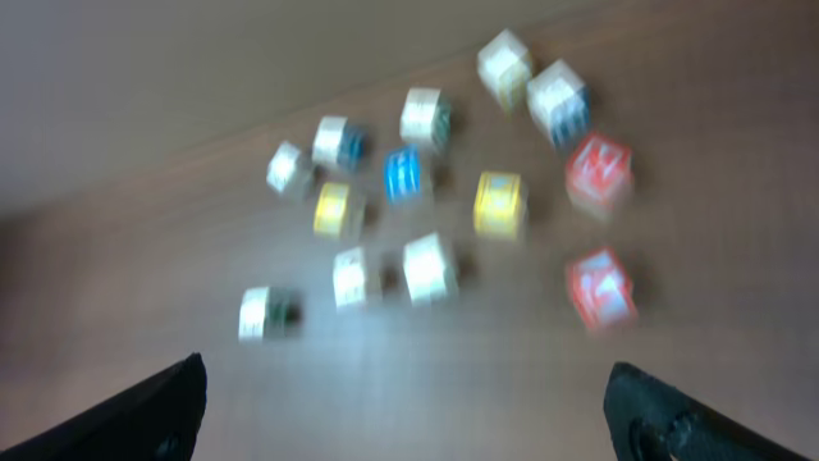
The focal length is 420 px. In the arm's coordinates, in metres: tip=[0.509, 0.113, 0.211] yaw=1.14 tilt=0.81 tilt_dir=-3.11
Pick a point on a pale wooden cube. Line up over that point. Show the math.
Pale wooden cube: at (504, 58)
Where the gripper would land: (542, 358)
Gap right in the picture ≈ -0.005 m
Gap up in the picture ≈ 0.222 m
Picture right, in the arm's axes = (cos(yaw), sin(yaw)) = (cos(1.14), sin(1.14)) = (0.418, 0.909)
Picture up, in the arm's axes = (-sin(yaw), cos(yaw)) = (-0.909, 0.418)
Move = gap right * picture right + gap up * picture up = -0.005 * (0.418, 0.909) + 0.222 * (-0.909, 0.418) = (-0.204, 0.088) m
Target = tip + move = (0.509, 0.113) + (-0.204, 0.088) = (0.305, 0.201) m
Length of the move = sqrt((-0.204)^2 + 0.088^2) = 0.222 m
Lined up to begin with (within 0.02 m)? 0.222 >= 0.02, so no
